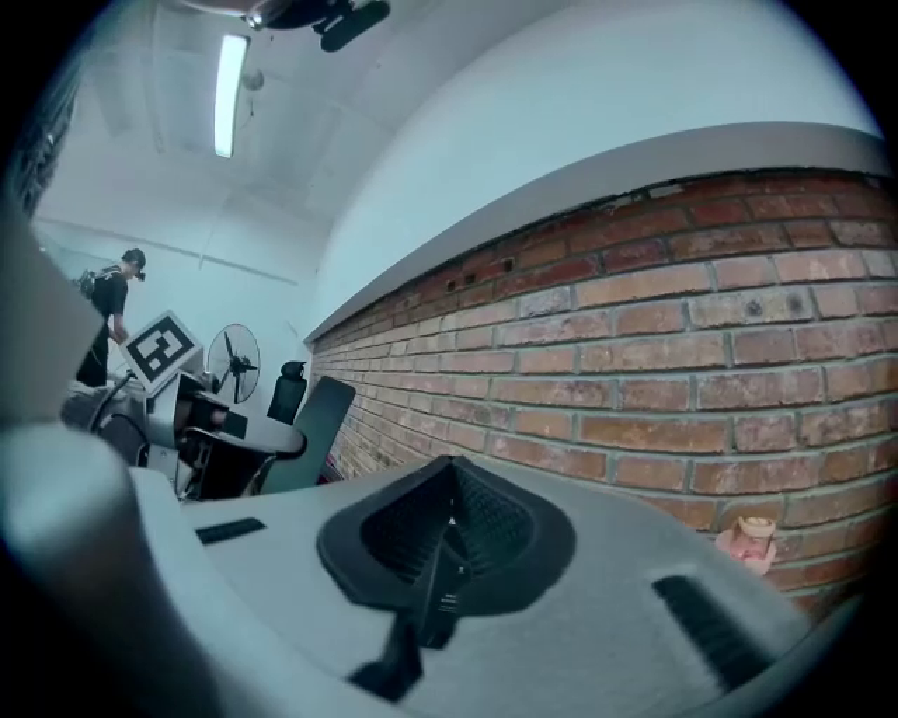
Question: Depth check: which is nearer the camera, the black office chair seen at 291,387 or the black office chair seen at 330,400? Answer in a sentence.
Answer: The black office chair seen at 330,400 is closest.

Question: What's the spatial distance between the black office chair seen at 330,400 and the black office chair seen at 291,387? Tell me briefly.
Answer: Estimated: 185.2 cm.

